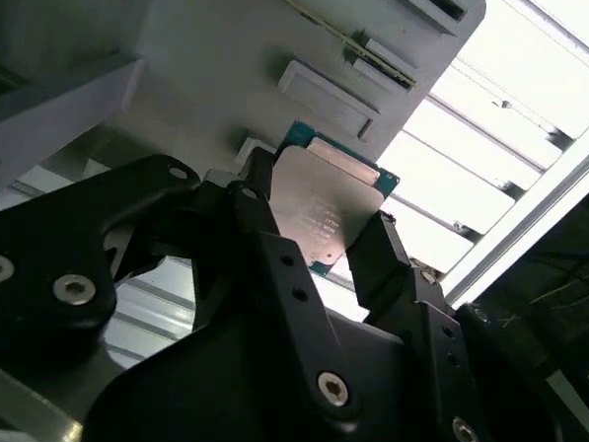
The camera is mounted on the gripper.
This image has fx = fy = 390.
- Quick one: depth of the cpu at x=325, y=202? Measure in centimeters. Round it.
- Its depth is about 14 cm.
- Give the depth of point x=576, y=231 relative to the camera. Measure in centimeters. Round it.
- I'd estimate 118 cm.
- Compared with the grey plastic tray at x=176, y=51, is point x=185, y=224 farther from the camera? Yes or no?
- no
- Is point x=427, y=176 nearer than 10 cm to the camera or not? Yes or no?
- no
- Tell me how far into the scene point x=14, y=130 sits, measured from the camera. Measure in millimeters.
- Approximately 117 mm.
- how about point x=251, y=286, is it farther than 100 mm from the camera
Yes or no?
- no
